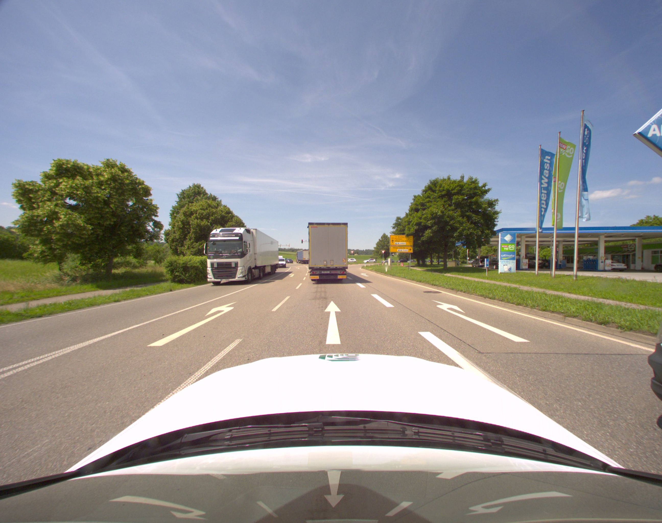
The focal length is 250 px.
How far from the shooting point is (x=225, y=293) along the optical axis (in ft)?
39.5

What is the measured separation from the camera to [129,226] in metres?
18.7

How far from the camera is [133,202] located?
68.1 ft

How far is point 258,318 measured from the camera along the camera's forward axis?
6520 millimetres

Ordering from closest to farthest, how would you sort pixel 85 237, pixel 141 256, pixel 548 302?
pixel 548 302 → pixel 85 237 → pixel 141 256

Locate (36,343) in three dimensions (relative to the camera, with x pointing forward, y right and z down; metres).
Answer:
(4.85, -5.86, 1.61)

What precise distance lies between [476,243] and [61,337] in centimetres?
3253

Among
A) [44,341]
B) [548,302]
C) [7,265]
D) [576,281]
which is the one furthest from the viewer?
[7,265]

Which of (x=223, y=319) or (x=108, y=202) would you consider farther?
(x=108, y=202)

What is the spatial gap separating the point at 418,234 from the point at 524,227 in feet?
46.9

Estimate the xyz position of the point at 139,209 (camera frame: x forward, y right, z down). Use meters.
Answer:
(20.89, -16.57, -4.23)

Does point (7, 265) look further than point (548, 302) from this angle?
Yes

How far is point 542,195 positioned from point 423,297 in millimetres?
16086

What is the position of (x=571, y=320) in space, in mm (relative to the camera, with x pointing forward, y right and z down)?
(5747, 5466, 1392)

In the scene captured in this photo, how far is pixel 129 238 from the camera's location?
19205mm

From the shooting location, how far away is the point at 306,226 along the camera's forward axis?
15485 mm

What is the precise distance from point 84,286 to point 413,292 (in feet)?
60.9

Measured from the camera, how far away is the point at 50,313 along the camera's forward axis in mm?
7814

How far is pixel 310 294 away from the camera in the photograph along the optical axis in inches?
448

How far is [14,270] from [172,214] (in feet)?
67.3

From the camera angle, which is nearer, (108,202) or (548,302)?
(548,302)

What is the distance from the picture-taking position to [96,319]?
686cm

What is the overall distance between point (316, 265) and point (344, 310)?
8.38 metres
